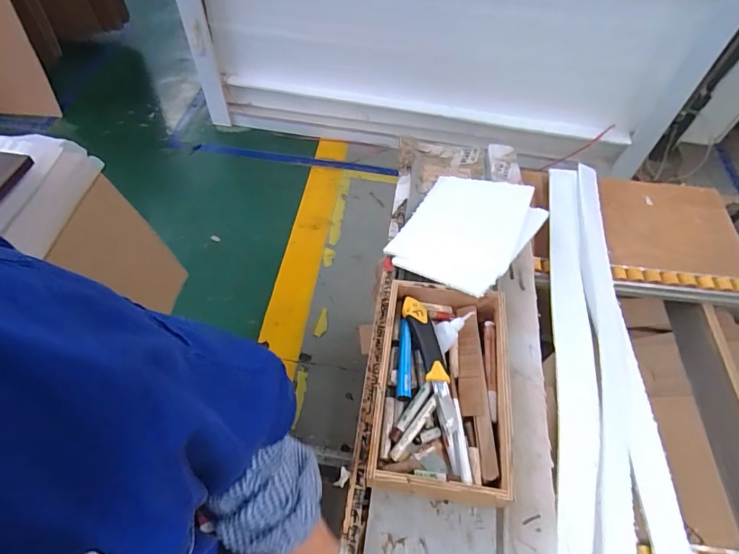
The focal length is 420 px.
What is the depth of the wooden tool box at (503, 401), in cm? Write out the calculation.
Edge pixels: (441, 287), (441, 499)
Actual size: about 29.3 cm
Apparent size = 499 - 287 = 212 px
Distance from the camera = focal length * actual size / apparent size = 420 * 29.3 / 212 = 58.0 cm
